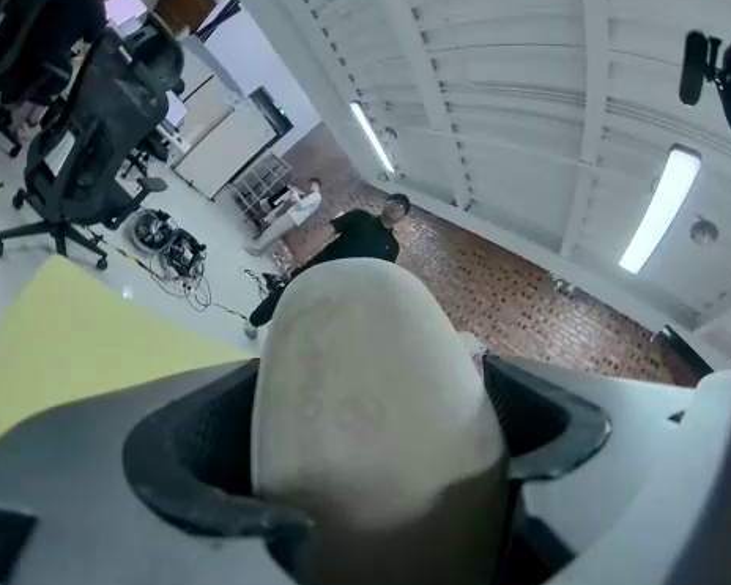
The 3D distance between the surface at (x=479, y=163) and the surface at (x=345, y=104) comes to 2.34 metres.
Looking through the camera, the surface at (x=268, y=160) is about 5.10 metres away.
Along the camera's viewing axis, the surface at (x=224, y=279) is 2.31 metres out.
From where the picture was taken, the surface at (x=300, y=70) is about 2.51 metres away.
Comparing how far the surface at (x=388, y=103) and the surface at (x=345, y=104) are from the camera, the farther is the surface at (x=345, y=104).
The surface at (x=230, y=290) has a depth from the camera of 2.27 metres.
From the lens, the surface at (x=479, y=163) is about 2.31 metres away.
